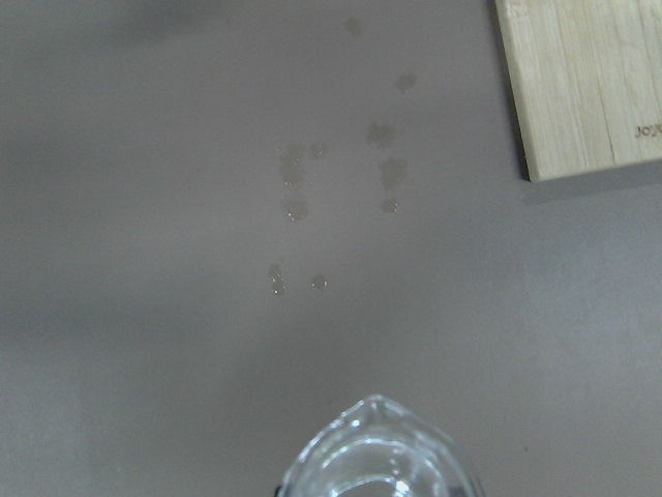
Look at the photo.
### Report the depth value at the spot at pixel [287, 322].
41.4 cm.

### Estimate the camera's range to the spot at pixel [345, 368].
41.0 cm.

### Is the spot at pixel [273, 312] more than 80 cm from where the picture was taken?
Nope.

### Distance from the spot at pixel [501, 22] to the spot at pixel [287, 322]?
31.4 cm.

